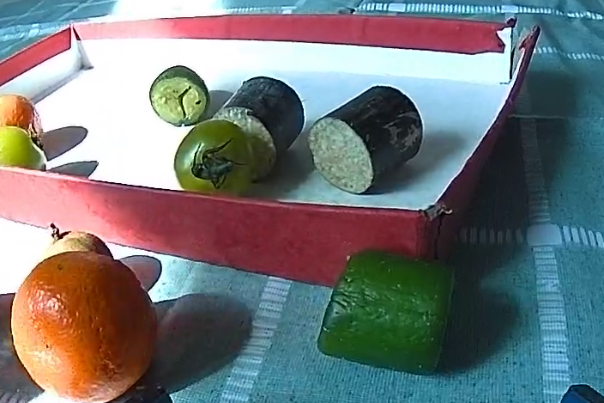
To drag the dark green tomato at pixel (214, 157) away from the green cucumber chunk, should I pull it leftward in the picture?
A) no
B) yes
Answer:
B)
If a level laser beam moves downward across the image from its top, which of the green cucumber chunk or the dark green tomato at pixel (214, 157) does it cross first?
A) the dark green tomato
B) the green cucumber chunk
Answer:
A)
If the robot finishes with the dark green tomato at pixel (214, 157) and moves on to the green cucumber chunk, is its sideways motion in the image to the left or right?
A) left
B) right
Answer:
B)
